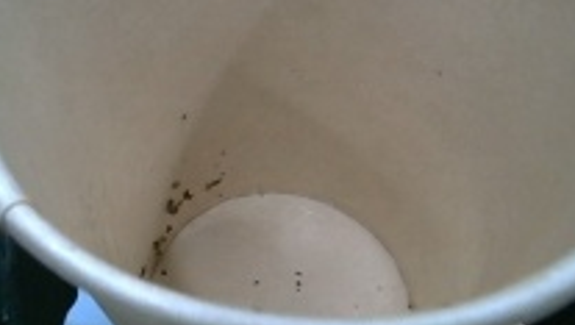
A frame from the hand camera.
the point at (1, 304) / the cup at (309, 118) distance: 3.3 inches
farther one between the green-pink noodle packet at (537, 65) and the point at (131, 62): Not in this picture
